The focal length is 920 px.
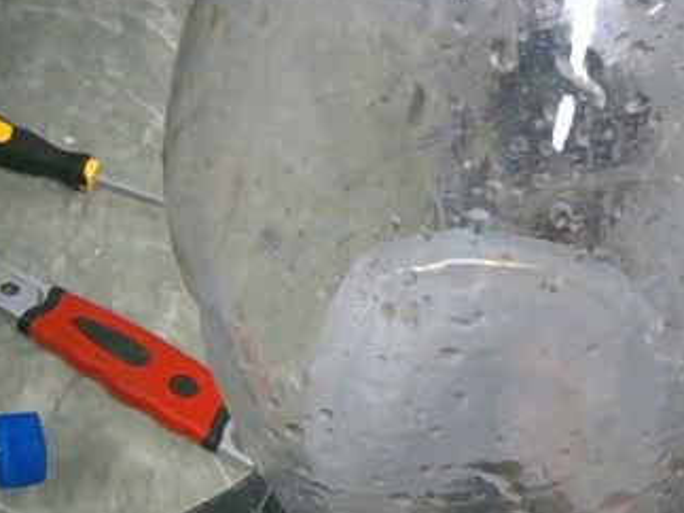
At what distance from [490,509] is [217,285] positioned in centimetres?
2.8

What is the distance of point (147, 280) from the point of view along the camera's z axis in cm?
50.6

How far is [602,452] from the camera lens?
6.6 centimetres

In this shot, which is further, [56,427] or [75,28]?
[75,28]

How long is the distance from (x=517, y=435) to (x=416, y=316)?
1.2cm

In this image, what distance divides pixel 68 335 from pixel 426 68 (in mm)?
420

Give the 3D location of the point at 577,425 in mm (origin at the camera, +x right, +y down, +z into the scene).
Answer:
(17, 12, 65)

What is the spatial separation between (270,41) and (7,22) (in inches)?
22.71

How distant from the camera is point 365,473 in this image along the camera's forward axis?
0.072 meters

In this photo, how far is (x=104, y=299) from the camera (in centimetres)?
49.3

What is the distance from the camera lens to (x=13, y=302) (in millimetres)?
471

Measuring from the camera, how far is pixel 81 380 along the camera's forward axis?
46.3 centimetres

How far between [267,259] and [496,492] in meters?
0.025

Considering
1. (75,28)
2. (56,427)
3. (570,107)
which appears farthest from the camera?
(75,28)

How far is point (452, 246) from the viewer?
0.064 meters

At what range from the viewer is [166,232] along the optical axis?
0.528 meters

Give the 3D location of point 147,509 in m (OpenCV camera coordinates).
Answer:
(-0.086, 0.115, 0.429)

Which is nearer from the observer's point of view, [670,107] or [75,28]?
[670,107]

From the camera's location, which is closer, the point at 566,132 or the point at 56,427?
the point at 566,132

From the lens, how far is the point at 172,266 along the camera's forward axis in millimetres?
516

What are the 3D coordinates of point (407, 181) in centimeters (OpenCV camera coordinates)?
(0.5, -0.5, 6.5)

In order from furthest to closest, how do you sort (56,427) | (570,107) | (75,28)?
(75,28)
(56,427)
(570,107)
